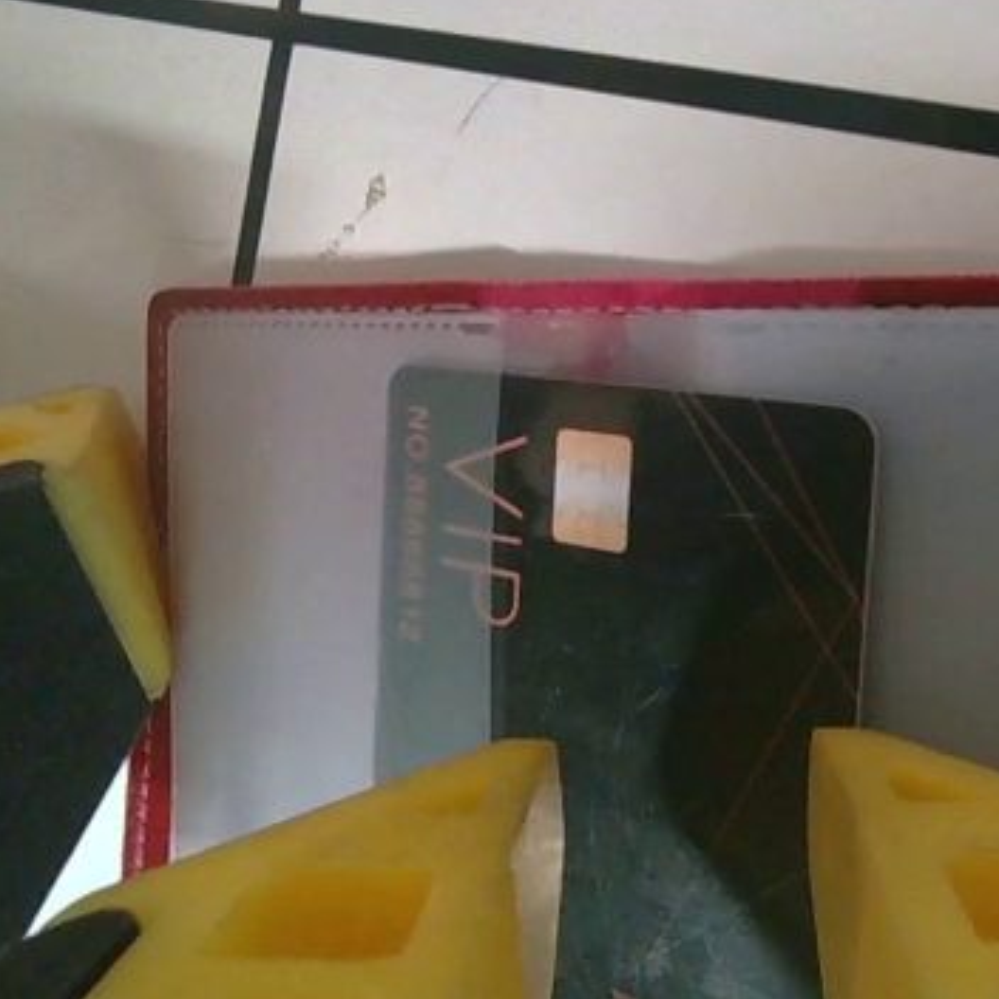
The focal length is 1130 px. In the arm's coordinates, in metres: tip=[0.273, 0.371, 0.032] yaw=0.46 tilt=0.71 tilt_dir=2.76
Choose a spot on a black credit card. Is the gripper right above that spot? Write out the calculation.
Black credit card: pixel (659, 571)
Going straight down, the gripper lands at: (743, 759)
Gap right in the picture ~ -0.008 m
Gap up in the picture ~ 0.017 m
Picture right, in the arm's axes = (cos(yaw), sin(yaw)) = (cos(0.46), sin(0.46)) = (0.896, 0.444)
Picture up, in the arm's axes = (-sin(yaw), cos(yaw)) = (-0.444, 0.896)
Move = gap right * picture right + gap up * picture up = -0.008 * (0.896, 0.444) + 0.017 * (-0.444, 0.896) = (-0.015, 0.012) m
New position = tip + move = (0.273, 0.371) + (-0.015, 0.012) = (0.258, 0.383) m
Distance to move = sqrt((-0.015)**2 + 0.012**2) = 0.019 m
Lined up (within 0.02 m)? 0.019 < 0.02, so yes
